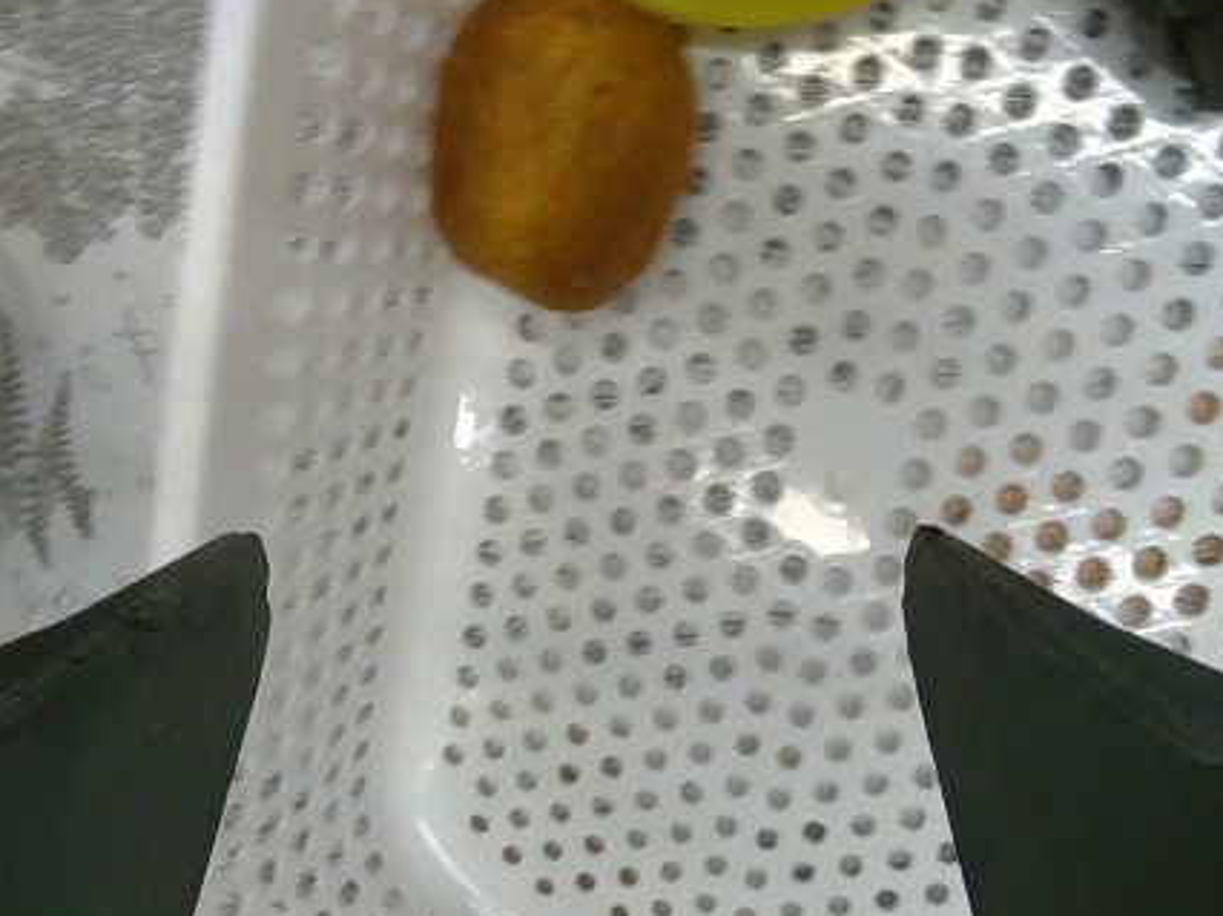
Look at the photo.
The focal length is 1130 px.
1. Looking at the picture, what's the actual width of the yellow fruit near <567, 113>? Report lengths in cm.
5.2
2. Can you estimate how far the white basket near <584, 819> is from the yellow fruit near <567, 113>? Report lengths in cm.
18.3
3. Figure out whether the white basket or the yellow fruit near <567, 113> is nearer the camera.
yellow fruit
